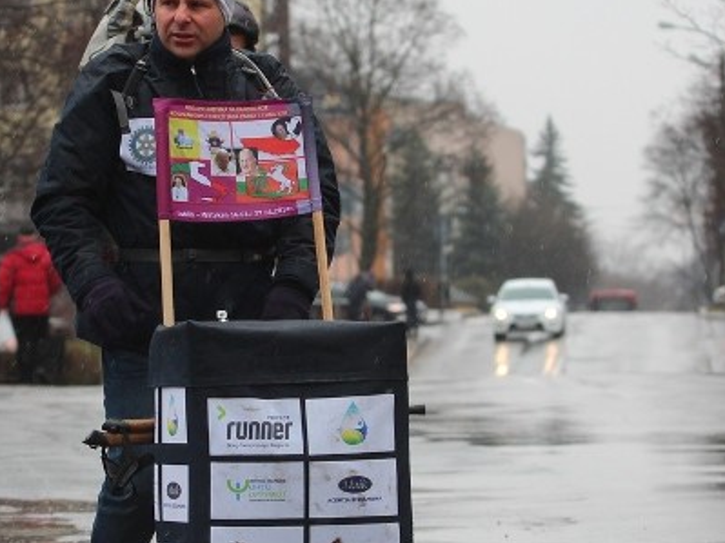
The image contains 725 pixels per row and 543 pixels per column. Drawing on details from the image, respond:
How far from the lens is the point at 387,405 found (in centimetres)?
630

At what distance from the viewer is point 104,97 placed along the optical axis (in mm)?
6772

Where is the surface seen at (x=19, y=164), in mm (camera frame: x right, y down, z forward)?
(-5557, -1737, 45836)

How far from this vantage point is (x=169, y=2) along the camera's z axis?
671 centimetres

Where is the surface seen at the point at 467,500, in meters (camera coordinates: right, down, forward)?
(0.48, 1.04, 12.87)

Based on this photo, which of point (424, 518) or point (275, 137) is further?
point (424, 518)

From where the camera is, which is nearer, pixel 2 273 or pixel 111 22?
pixel 111 22

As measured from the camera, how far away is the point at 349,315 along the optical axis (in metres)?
63.7

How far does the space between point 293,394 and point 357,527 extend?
339 mm

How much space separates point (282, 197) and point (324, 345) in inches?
21.9

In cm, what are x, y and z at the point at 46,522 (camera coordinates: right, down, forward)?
(-132, 104, 1176)

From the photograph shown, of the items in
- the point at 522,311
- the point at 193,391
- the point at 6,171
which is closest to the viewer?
the point at 193,391

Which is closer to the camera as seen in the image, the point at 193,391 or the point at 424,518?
the point at 193,391

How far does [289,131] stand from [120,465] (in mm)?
892

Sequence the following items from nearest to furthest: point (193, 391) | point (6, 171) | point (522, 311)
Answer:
point (193, 391)
point (6, 171)
point (522, 311)

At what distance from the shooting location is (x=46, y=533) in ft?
37.0

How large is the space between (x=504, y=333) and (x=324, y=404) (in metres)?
59.8

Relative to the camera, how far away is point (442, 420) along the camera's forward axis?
65.5ft

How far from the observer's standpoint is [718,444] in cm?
1679

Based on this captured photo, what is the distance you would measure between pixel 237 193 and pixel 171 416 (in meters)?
0.62

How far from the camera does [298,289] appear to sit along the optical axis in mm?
6738

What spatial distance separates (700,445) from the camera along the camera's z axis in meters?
16.6

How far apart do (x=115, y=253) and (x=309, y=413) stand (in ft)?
2.66
